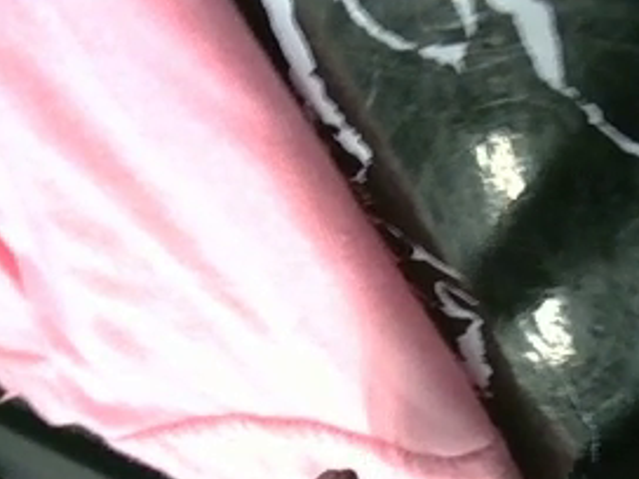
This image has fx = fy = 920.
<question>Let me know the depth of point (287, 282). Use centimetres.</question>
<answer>roughly 13.7 cm</answer>
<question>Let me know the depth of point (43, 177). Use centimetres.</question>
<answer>roughly 15.8 cm</answer>
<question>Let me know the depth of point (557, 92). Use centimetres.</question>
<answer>roughly 9.0 cm</answer>
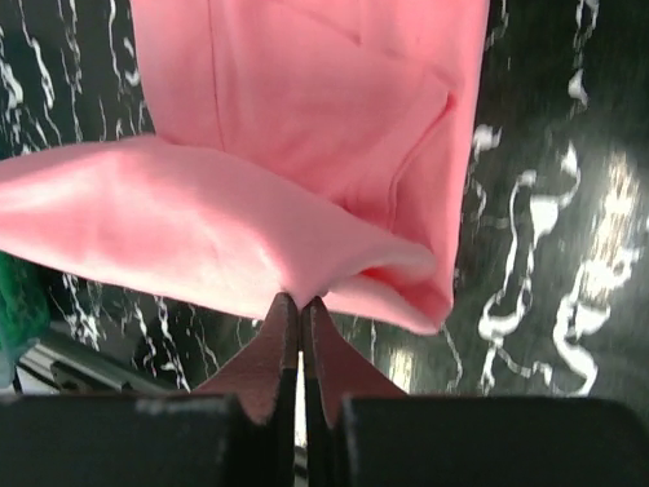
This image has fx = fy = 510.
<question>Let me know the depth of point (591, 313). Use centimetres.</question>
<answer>roughly 26.5 cm</answer>
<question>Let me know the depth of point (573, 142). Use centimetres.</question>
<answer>roughly 23.5 cm</answer>
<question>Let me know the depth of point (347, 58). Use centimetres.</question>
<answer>roughly 26.6 cm</answer>
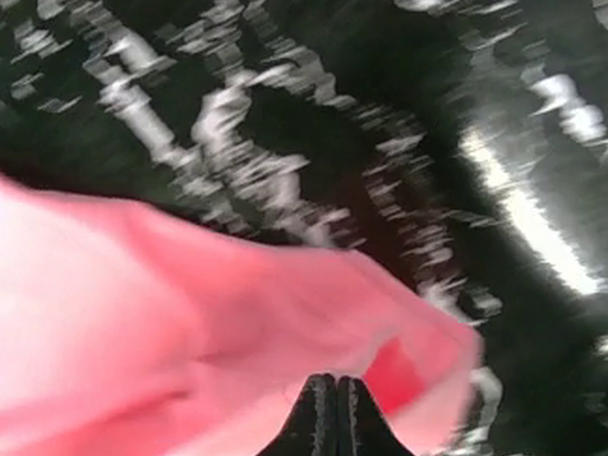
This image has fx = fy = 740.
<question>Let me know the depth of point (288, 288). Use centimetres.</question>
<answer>roughly 28.9 cm</answer>
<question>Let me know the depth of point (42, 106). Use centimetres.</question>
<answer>roughly 29.7 cm</answer>
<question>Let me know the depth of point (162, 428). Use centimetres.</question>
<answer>roughly 30.3 cm</answer>
